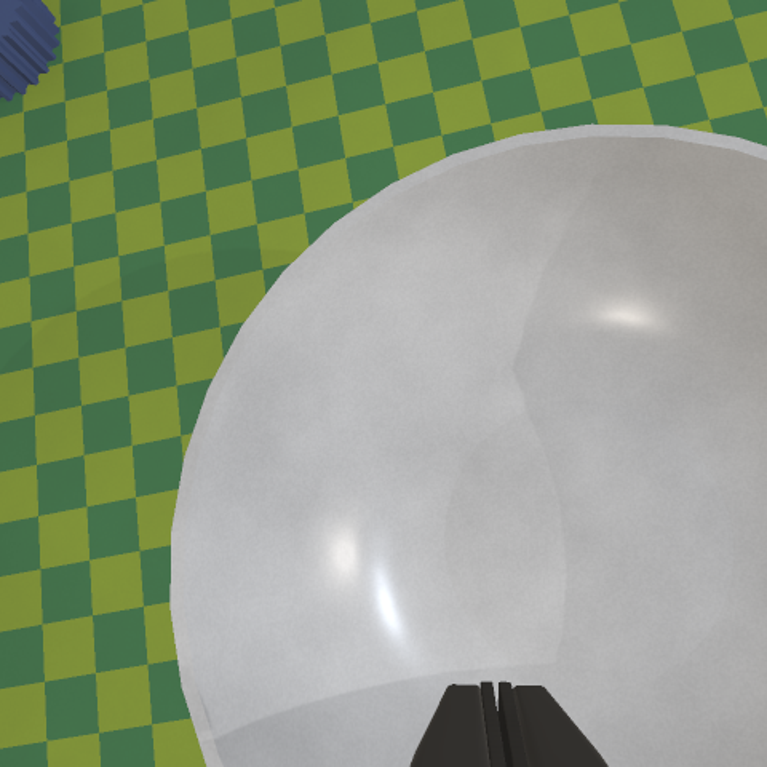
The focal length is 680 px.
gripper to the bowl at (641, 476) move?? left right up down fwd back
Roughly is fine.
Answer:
Right: 0.05m, up: 0.01m, forward: 0.08m.
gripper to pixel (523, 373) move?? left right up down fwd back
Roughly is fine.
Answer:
Right: 0.02m, up: 0.04m, forward: 0.10m.
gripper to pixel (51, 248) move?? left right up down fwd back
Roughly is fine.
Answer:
Left: 0.13m, up: 0.07m, forward: 0.14m.
